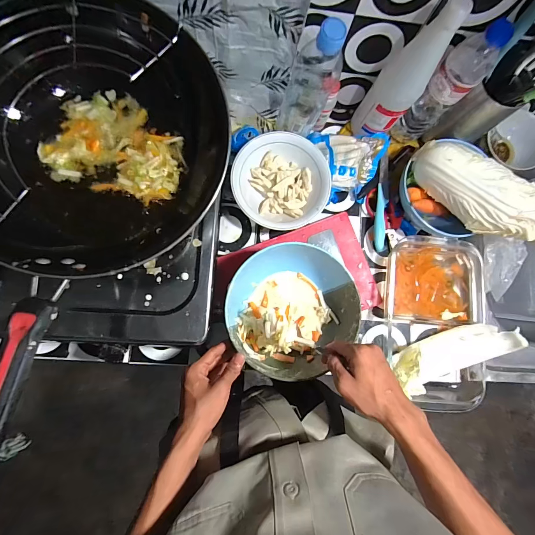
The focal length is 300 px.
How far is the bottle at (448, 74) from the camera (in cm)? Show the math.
Edges: (510, 22), (394, 138)
Physical size across the view ≈ 26.2 cm
Size in pixels = sqrt((510 - 394)^2 + (138 - 22)^2) = 164 px
Depth = focal length * physical size / size in pixels = 300 * 26.2 / 164 = 47.9 cm
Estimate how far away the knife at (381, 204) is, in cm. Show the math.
Edges: (381, 157), (380, 254)
Physical size across the view ≈ 17.9 cm
Size in pixels = sqrt((381 - 380)^2 + (254 - 157)^2) = 97 px
Depth = focal length * physical size / size in pixels = 300 * 17.9 / 97 = 55.4 cm
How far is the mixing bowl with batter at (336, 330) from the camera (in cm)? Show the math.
Edges: (291, 242), (291, 381)
Physical size across the view ≈ 22.0 cm
Size in pixels = 381 - 242 = 139 px
Depth = focal length * physical size / size in pixels = 300 * 22.0 / 139 = 47.5 cm
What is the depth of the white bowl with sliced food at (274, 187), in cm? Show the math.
Edges: (230, 181), (331, 181)
Physical size across the view ≈ 17.8 cm
Size in pixels = 331 - 230 = 101 px
Depth = focal length * physical size / size in pixels = 300 * 17.8 / 101 = 52.9 cm
